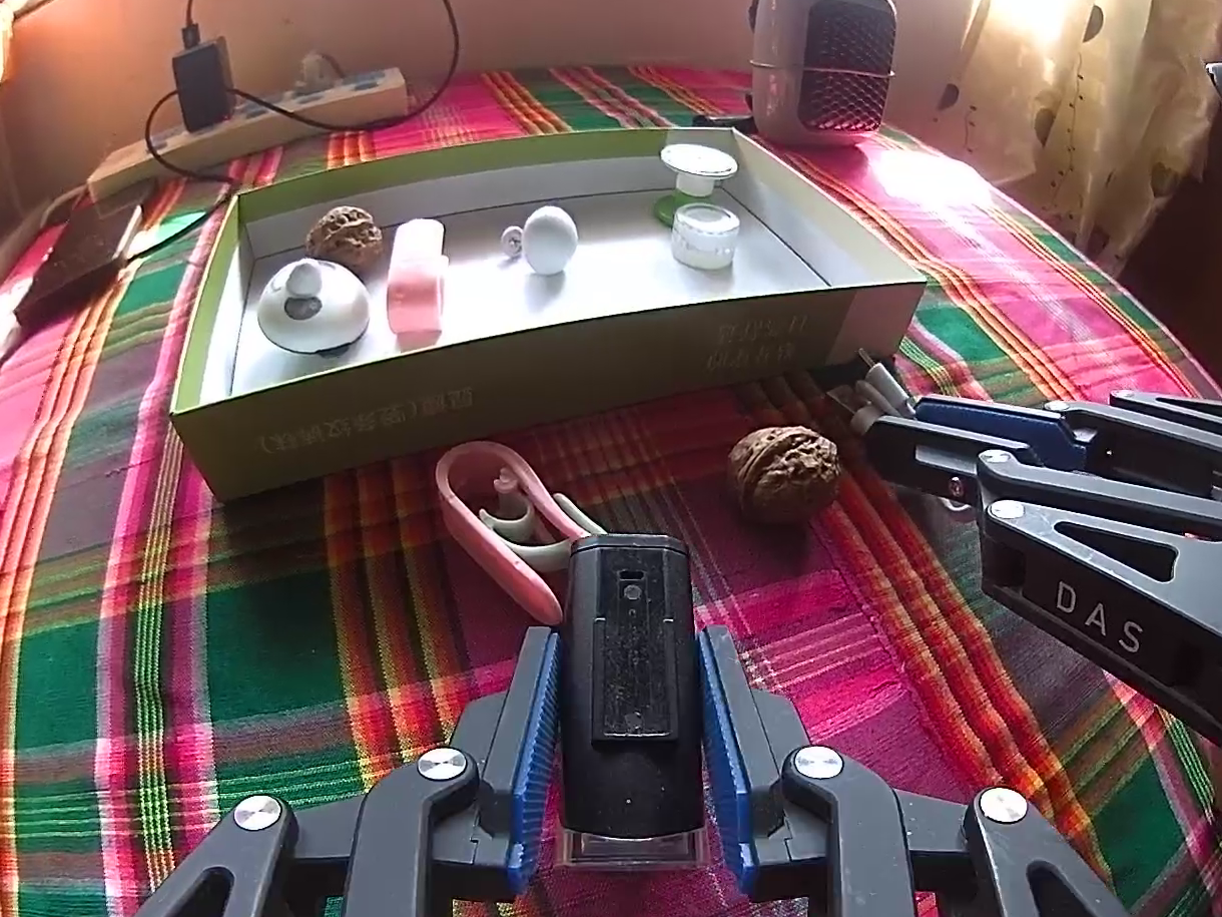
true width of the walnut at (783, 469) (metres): 0.029
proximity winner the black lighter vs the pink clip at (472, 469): black lighter
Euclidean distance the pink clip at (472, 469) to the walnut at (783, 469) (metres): 0.077
